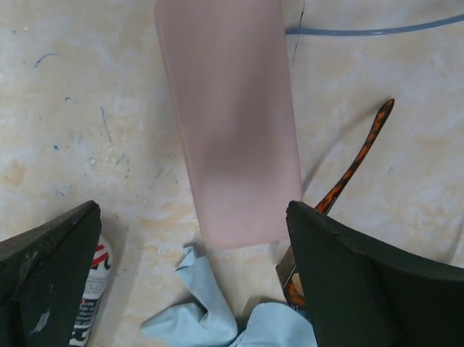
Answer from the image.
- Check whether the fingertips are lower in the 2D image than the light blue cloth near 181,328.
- no
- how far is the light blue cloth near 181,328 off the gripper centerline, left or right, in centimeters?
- left by 1.4 centimeters
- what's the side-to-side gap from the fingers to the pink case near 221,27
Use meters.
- right by 0.014 meters
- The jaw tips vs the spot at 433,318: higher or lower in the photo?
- higher
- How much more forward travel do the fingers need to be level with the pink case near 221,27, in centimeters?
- 8.8 centimeters
